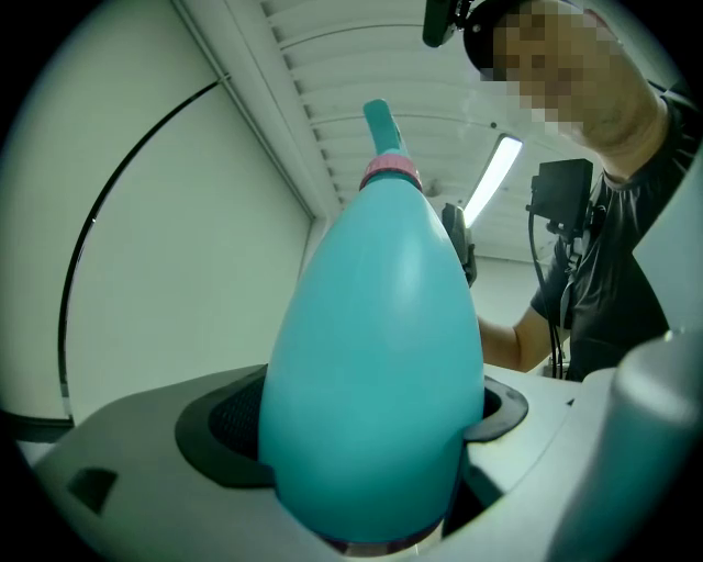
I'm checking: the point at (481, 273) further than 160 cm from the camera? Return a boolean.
True

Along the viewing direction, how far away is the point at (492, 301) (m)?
Approximately 2.411 m.

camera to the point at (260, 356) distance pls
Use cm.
Roughly 135.8 cm from the viewpoint.

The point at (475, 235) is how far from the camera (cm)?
Approximately 233.6 cm.

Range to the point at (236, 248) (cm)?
106.8 cm or so.

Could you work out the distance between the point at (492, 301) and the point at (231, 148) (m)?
That's roughly 3.826 m.

